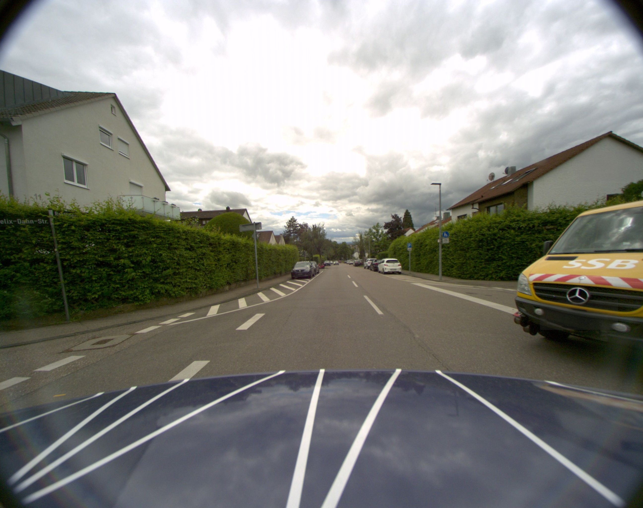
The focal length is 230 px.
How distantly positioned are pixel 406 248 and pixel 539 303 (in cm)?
2245

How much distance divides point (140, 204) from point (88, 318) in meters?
11.8

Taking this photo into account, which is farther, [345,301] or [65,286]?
[345,301]

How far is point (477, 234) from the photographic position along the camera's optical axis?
13342 mm

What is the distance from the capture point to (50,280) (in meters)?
5.59

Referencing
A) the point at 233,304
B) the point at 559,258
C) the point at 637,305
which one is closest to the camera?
the point at 637,305

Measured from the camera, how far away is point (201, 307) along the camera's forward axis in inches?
320

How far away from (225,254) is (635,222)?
41.5 ft

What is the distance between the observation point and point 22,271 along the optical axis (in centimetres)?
542

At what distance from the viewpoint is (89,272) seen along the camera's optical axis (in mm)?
6116

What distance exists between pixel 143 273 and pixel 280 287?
7.83 metres

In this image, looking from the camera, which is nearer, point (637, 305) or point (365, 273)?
point (637, 305)

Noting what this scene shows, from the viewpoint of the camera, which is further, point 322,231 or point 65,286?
point 322,231

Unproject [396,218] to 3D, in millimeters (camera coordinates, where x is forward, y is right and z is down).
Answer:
(61993, 20340, -10396)

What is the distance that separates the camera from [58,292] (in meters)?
5.68

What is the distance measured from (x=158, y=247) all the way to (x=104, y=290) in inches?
70.9

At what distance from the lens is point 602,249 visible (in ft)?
14.1

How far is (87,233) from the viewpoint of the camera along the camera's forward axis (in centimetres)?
604

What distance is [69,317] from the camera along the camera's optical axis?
5869 mm

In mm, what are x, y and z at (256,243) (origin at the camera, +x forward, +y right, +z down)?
(15723, -4613, -875)

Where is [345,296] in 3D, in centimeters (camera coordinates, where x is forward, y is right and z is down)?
(1015, 101, 178)

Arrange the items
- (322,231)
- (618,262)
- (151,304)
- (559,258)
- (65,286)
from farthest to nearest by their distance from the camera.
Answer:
(322,231), (151,304), (65,286), (559,258), (618,262)

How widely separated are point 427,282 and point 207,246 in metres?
13.3
